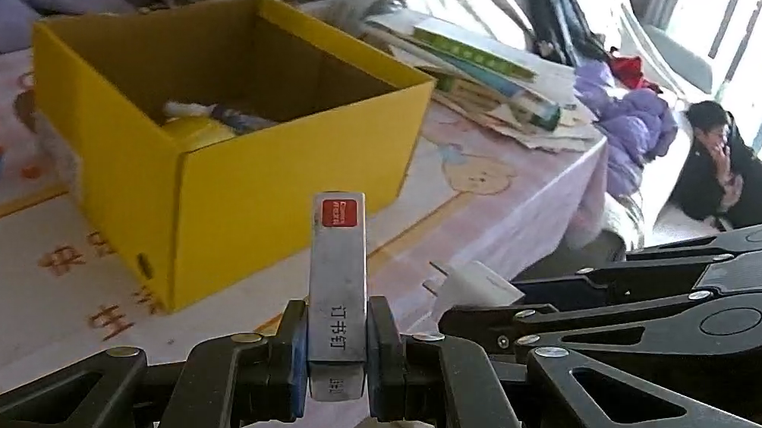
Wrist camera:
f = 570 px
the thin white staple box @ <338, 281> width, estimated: 0.014 m
